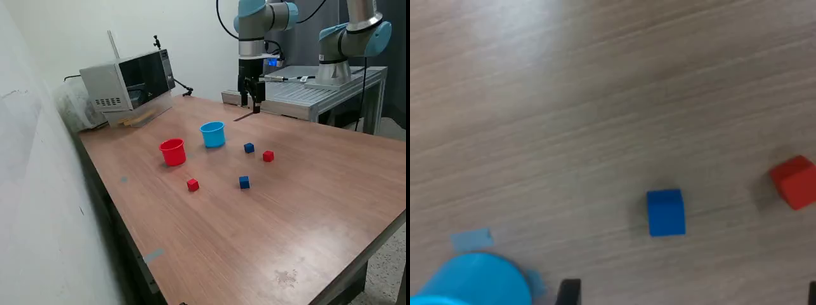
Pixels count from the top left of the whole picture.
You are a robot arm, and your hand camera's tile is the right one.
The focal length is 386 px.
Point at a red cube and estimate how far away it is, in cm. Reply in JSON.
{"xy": [794, 181], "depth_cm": 26.3}
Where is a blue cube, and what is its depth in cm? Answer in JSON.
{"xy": [665, 213], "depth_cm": 27.2}
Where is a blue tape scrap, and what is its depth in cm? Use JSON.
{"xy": [471, 239], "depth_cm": 31.4}
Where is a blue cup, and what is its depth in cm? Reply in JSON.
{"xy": [474, 281], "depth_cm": 27.3}
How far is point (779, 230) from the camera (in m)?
0.300
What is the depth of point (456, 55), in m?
0.277
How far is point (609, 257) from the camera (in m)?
0.312
